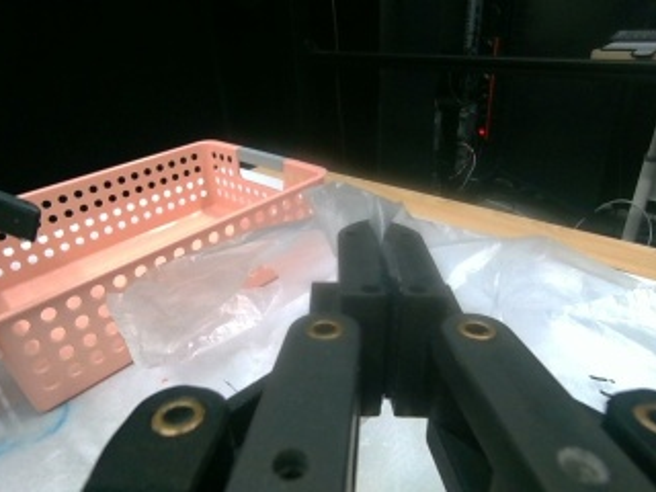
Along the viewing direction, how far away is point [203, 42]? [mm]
1348
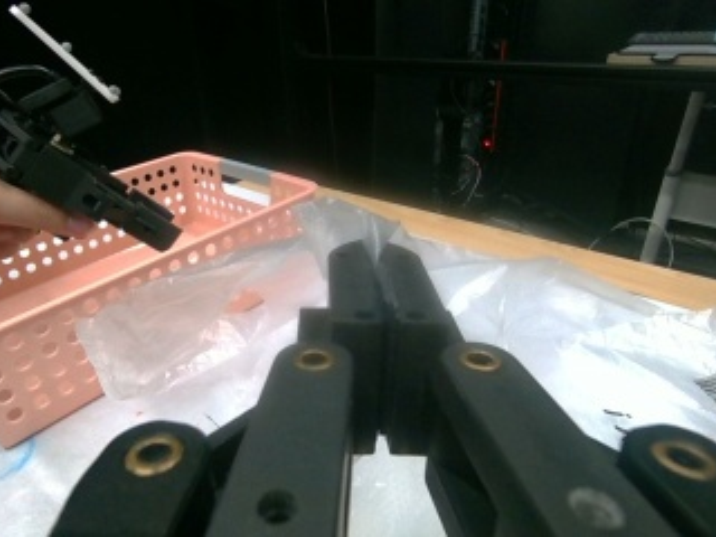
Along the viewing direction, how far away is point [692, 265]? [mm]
1572
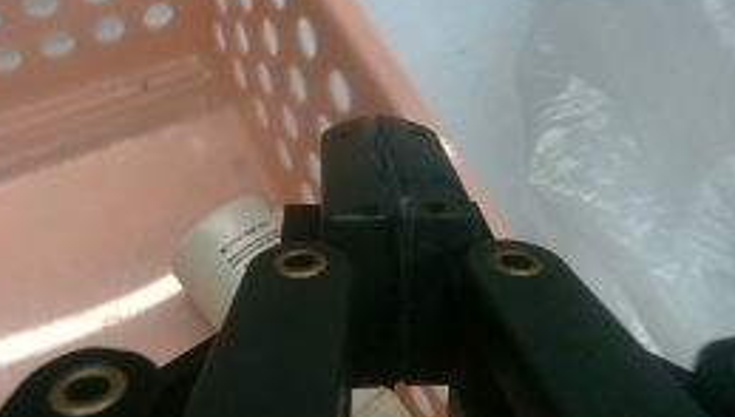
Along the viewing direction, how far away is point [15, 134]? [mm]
179
